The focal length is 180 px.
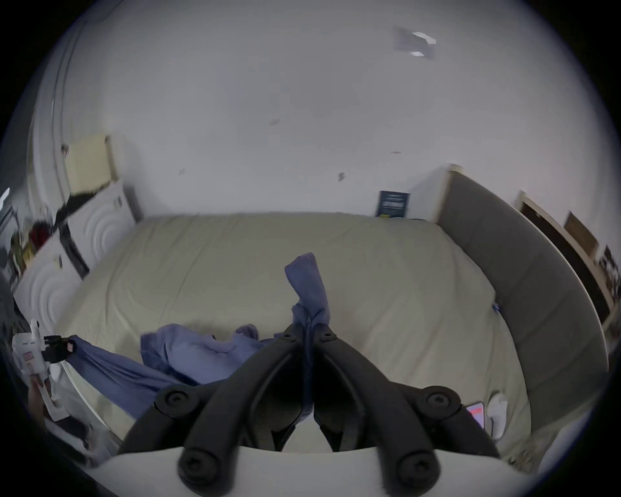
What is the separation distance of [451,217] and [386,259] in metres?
0.467

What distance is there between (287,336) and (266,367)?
28 millimetres

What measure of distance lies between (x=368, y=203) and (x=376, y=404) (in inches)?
40.52

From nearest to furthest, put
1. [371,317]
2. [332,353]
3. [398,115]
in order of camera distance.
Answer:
[332,353], [371,317], [398,115]

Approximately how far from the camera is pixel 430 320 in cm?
43.0

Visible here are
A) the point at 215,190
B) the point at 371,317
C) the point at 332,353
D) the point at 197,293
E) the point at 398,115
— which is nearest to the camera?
the point at 332,353

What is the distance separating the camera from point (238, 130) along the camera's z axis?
0.800 meters

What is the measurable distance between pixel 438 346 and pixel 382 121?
3.114 ft

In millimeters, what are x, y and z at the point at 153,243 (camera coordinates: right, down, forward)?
(-856, -26, 761)

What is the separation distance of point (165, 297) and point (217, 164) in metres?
0.784

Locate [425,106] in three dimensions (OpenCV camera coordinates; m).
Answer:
(0.576, -0.714, 0.618)

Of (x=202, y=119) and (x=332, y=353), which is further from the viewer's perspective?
(x=202, y=119)

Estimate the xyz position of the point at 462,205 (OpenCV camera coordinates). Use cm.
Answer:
(70.5, -20.1, 65.0)

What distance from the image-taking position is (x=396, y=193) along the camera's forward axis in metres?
0.921

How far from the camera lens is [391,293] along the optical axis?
0.524 metres

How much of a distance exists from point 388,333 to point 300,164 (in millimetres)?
850

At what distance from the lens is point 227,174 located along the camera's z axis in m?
0.951

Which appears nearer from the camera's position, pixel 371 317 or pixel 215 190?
pixel 371 317

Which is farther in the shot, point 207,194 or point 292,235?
point 207,194

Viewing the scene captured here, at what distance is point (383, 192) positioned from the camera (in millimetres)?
929

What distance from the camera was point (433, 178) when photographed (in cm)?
83.0

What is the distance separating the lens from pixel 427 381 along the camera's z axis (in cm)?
30.1

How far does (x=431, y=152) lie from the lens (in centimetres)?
75.3
